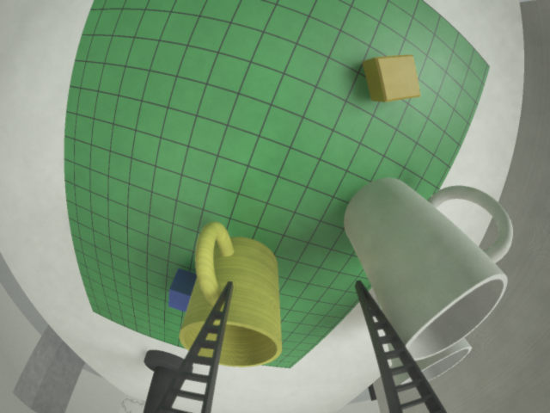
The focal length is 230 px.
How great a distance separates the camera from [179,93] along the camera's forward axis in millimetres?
129

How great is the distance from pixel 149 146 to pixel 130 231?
8.4cm

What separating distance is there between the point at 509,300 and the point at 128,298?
2.153ft

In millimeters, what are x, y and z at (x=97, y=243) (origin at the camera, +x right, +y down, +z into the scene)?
(-187, 39, 184)

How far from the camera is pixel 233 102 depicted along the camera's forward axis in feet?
0.44

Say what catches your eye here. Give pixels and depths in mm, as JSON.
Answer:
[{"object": "mug", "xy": [247, 298], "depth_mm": 127}, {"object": "cube", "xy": [181, 289], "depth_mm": 178}, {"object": "block", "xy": [392, 77], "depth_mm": 107}]

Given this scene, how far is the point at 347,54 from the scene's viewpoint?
0.392 feet

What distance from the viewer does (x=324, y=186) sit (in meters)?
0.16

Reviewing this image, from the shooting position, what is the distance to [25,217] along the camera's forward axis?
0.17 metres

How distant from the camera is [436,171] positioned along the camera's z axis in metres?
0.16

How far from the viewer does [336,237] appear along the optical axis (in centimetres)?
18.4

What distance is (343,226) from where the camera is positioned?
0.18m

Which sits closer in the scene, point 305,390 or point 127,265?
point 127,265

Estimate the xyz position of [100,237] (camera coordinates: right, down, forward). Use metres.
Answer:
(-0.177, 0.031, 0.180)

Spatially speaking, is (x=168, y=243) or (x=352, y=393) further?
(x=352, y=393)

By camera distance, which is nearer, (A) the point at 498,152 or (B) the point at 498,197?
(A) the point at 498,152

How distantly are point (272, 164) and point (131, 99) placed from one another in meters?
0.12

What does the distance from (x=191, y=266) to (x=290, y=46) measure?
19.6 cm
